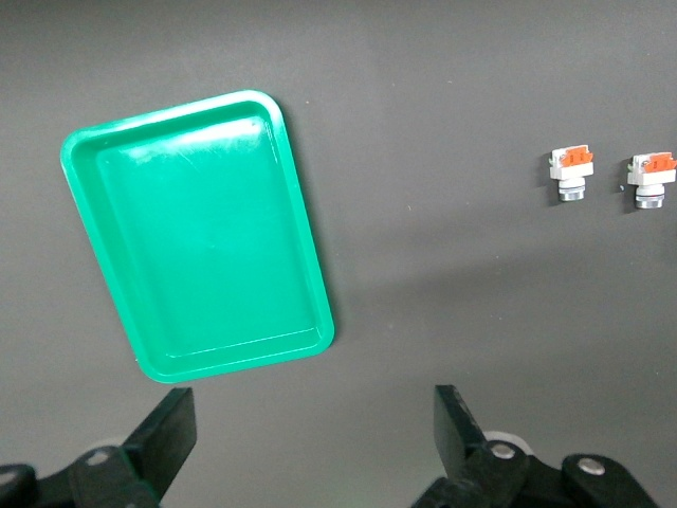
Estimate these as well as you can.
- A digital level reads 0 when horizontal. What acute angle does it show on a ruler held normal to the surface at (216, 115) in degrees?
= 31
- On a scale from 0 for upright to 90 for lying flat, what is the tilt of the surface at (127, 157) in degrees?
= 90
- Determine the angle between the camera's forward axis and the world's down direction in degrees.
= 14
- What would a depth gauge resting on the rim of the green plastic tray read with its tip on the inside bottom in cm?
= 3
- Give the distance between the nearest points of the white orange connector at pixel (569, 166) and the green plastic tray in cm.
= 29
